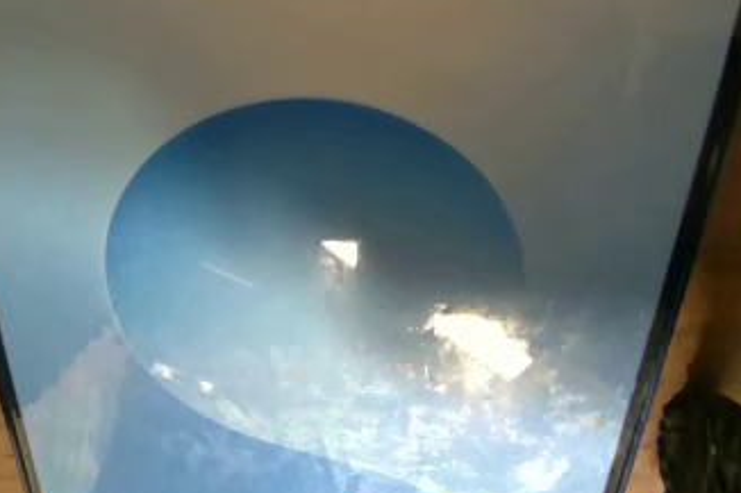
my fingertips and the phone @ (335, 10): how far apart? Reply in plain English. The Euclidean distance from the gripper fingertips to the phone @ (335, 10) is 55 millimetres.
